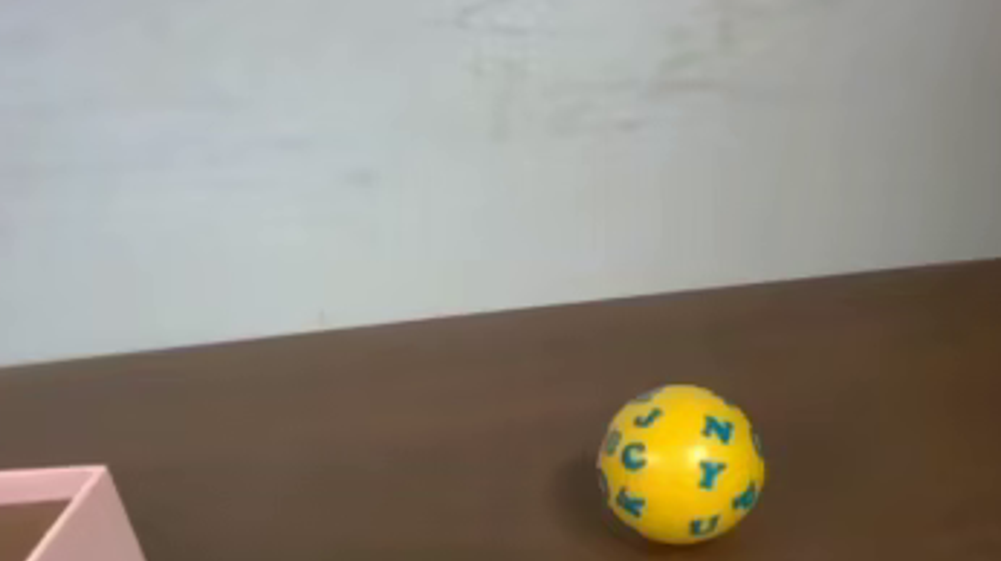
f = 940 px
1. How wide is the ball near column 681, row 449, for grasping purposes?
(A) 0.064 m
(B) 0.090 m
A
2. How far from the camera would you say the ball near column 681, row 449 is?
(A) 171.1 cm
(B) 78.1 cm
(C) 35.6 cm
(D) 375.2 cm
C
